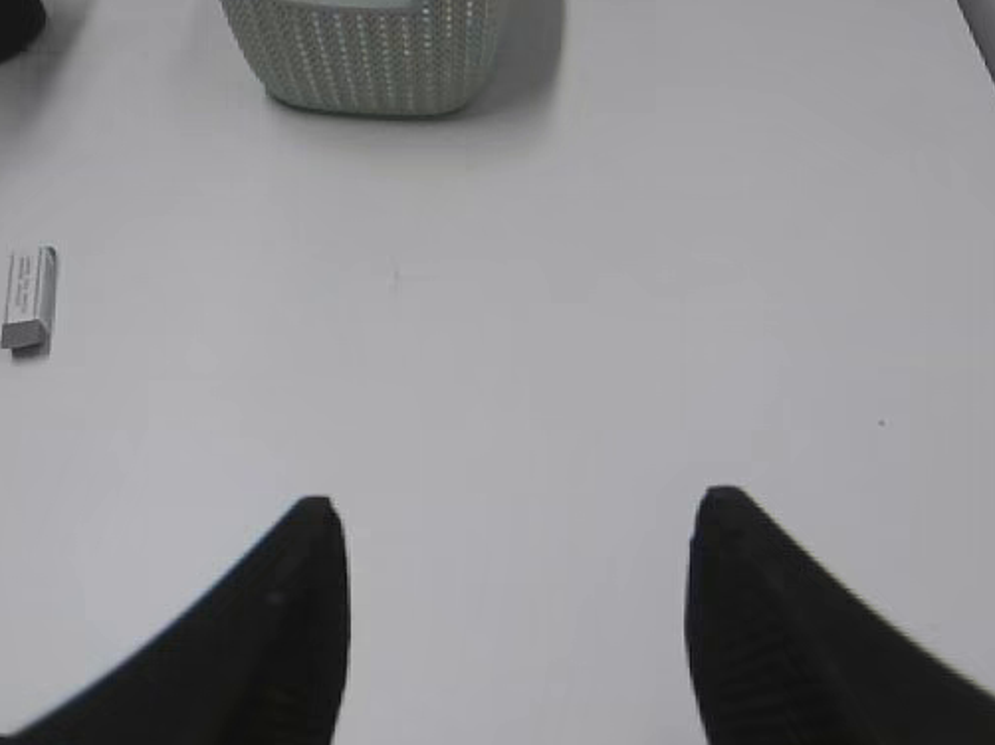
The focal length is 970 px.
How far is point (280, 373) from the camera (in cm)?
41.2
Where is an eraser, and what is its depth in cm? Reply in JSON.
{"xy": [34, 268], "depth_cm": 43.3}
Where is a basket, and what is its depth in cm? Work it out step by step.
Pixel: (355, 16)
Edges: (228, 18), (504, 18)
Size in the image = 504 − 228 = 276 px
Actual size ≈ 13.5 cm
Distance = focal length × actual size / size in the image = 970 × 13.5 / 276 = 47.4 cm
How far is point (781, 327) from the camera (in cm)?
43.4
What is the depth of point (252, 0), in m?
0.462
